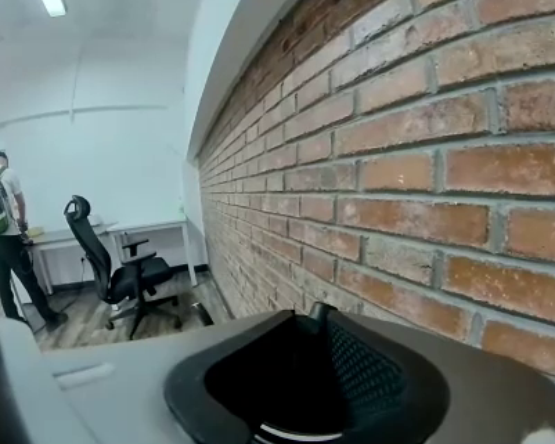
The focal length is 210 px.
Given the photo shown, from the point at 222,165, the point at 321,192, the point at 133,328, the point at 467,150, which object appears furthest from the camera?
the point at 133,328

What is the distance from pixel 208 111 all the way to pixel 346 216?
3.202ft

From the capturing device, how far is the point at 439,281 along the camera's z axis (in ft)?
0.628

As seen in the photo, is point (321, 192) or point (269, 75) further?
point (269, 75)

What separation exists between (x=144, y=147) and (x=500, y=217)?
113.10 inches

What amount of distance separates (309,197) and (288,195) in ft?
0.303

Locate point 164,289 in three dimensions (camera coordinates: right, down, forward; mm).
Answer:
(-1203, 706, 2084)

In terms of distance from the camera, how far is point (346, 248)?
13.12 inches

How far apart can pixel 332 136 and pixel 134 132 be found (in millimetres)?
2708

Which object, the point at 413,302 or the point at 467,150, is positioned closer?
the point at 467,150

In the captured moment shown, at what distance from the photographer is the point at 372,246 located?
0.281 metres

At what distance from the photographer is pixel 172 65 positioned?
2232mm

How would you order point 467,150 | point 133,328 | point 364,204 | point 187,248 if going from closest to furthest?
point 467,150 < point 364,204 < point 133,328 < point 187,248

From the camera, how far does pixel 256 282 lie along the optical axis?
0.827 meters

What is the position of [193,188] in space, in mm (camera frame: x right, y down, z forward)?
(-1005, -385, 2438)

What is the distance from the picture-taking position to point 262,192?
0.651m

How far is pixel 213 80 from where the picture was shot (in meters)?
0.677

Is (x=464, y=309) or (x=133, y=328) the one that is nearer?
(x=464, y=309)

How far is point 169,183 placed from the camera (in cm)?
236.0

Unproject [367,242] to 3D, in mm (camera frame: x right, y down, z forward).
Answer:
(133, 32, 290)

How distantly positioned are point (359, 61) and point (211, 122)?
3.686 ft

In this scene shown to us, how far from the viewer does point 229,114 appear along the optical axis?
0.930 metres

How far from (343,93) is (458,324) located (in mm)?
362
